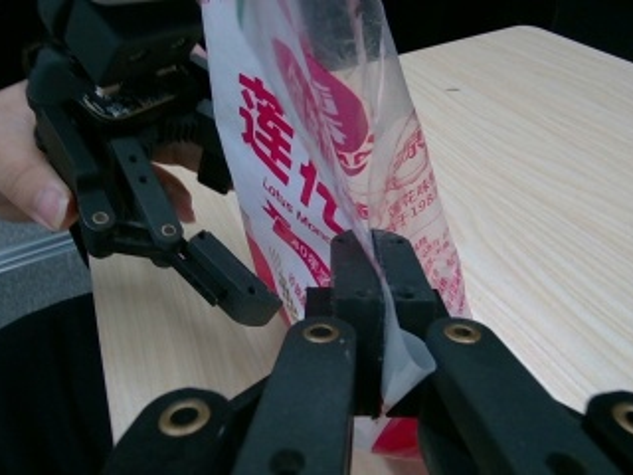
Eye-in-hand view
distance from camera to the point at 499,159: 364 millimeters
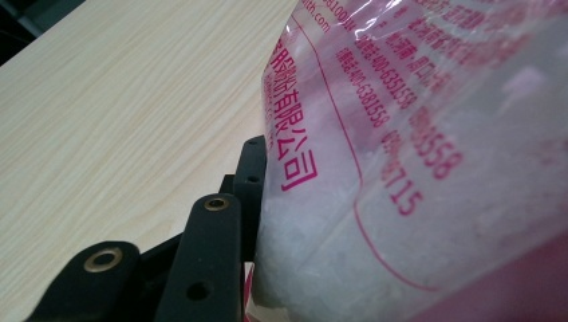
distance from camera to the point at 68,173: 204 millimeters
